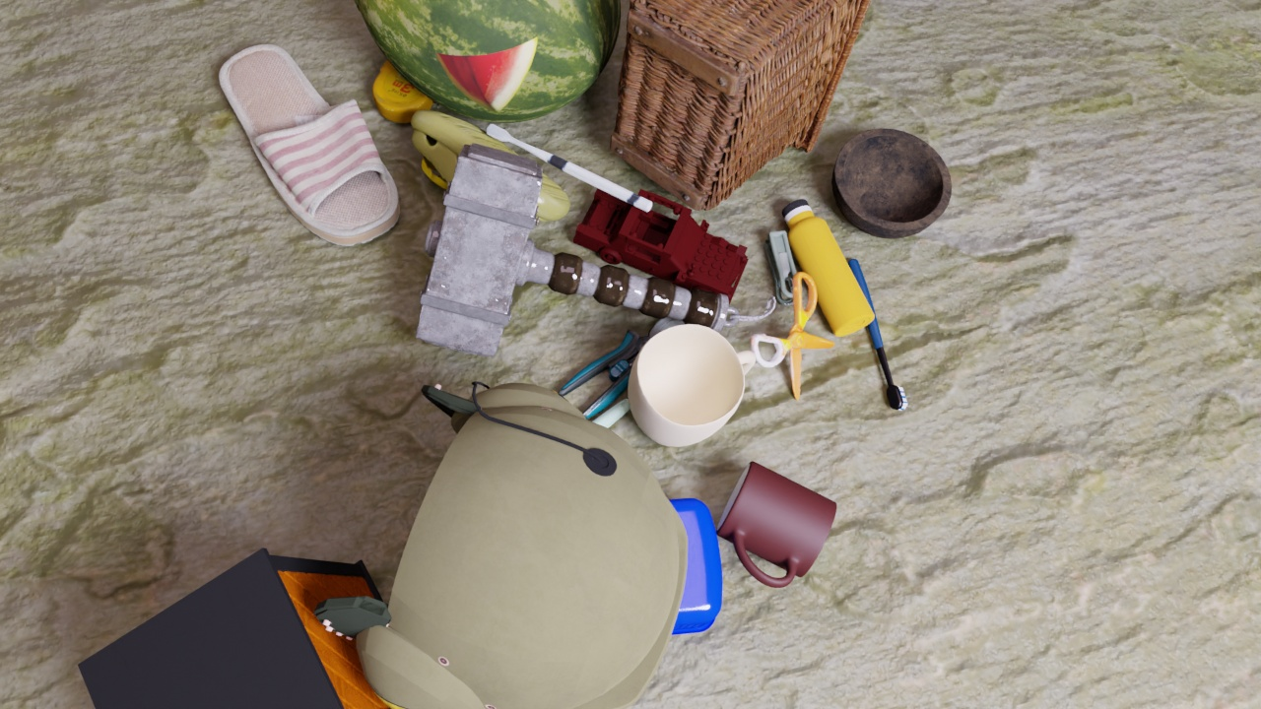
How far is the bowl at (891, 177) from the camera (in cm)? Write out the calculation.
Opposite edges: (832, 183), (951, 183)
Physical size across the line of sight ~ 12.5 cm
Apparent size = 951 - 832 = 119 px
Focal length ~ 900 px
Distance from the camera = focal length * physical size / apparent size = 900 * 12.5 / 119 = 94.5 cm
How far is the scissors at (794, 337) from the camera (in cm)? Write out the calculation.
Opposite edges: (814, 280), (757, 362)
Physical size across the line of sight ~ 9.5 cm
Apparent size = sqrt((814 - 757)**2 + (362 - 280)**2) = 100 px
Distance from the camera = focal length * physical size / apparent size = 900 * 9.5 / 100 = 85.5 cm
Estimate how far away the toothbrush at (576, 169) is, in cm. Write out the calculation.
Opposite edges: (486, 127), (651, 208)
Physical size across the line of sight ~ 18.1 cm
Apparent size = sqrt((651 - 486)**2 + (208 - 127)**2) = 184 px
Distance from the camera = focal length * physical size / apparent size = 900 * 18.1 / 184 = 88.5 cm
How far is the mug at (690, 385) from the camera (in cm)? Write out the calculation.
Opposite edges: (628, 385), (745, 385)
Physical size across the line of sight ~ 10.6 cm
Apparent size = 745 - 628 = 117 px
Distance from the camera = focal length * physical size / apparent size = 900 * 10.6 / 117 = 81.5 cm
